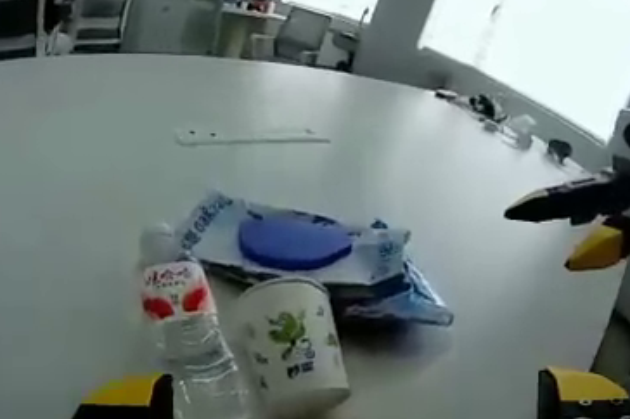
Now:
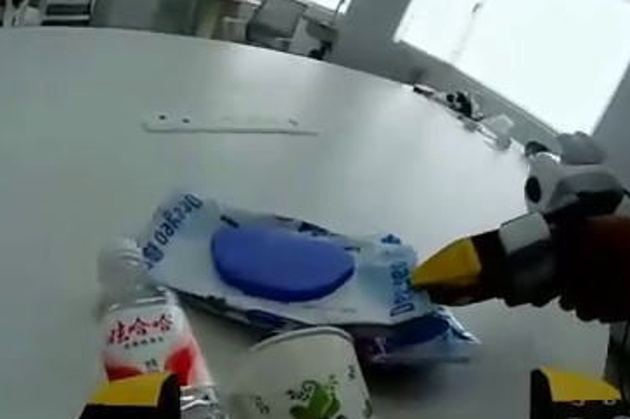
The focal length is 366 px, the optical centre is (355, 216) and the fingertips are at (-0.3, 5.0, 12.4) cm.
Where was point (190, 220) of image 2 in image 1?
[223, 214]
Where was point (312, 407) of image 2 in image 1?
[284, 331]
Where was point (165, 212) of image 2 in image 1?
[202, 208]
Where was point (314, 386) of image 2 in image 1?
[288, 317]
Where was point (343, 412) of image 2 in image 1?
[307, 337]
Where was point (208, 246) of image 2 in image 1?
[236, 232]
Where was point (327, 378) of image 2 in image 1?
[299, 312]
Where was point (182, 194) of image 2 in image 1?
[216, 195]
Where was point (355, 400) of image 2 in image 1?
[320, 331]
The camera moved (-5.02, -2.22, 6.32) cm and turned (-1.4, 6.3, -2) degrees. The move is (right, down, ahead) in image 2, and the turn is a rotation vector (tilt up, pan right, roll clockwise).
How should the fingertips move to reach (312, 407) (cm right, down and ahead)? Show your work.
Match in image 1: (284, 331)
Lens distortion: too large to triangulate
Estimated depth: about 14.9 cm
Right of the camera: about -2.0 cm
Down from the camera: about 8.7 cm
Offset = (right, down, depth) - fingertips = (-2.0, 8.7, 14.9) - (-0.3, 5.0, 12.4) = (-1.7, 3.7, 2.5) cm
Would closing now pinch that exact spot? no
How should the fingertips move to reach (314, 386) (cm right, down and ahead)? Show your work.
Match in image 1: (288, 317)
Lens distortion: too large to triangulate
Estimated depth: about 15.6 cm
Right of the camera: about -1.9 cm
Down from the camera: about 7.9 cm
Offset = (right, down, depth) - fingertips = (-1.9, 7.9, 15.6) - (-0.3, 5.0, 12.4) = (-1.6, 2.9, 3.2) cm
Would closing now pinch that exact spot? no
